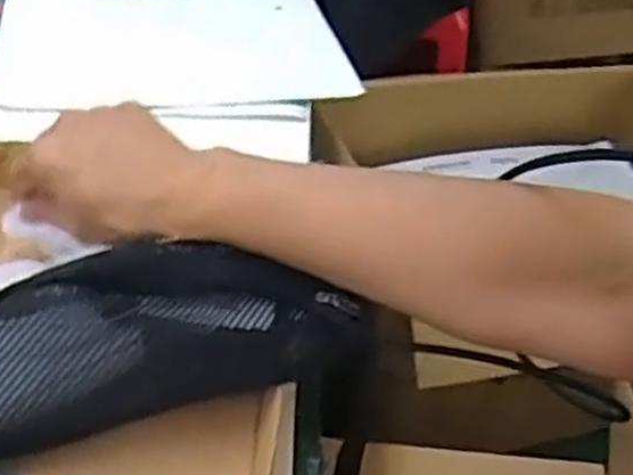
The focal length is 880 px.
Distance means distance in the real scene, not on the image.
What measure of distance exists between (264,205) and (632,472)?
2.145 feet

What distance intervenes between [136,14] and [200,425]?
0.714 m

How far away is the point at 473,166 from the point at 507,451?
57.1 centimetres

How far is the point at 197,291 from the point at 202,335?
0.028m

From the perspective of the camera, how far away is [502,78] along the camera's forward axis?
147.3cm

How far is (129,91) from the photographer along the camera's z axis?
48.33 inches

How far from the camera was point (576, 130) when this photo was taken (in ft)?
5.097

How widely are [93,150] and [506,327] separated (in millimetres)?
265

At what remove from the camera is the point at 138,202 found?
0.533m

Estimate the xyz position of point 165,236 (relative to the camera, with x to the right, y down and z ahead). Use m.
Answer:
(-0.094, -0.001, 0.545)

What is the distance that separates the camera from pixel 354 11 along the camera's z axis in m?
1.609

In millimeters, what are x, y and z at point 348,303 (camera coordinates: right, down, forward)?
(20, 40, 543)

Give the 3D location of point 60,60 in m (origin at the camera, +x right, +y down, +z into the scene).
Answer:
(-0.341, -0.235, 1.172)

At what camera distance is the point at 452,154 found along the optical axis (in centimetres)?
150.4

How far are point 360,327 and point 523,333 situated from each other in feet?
0.344

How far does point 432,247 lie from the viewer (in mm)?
484

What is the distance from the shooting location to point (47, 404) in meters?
0.516

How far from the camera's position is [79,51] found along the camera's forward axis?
115.7cm
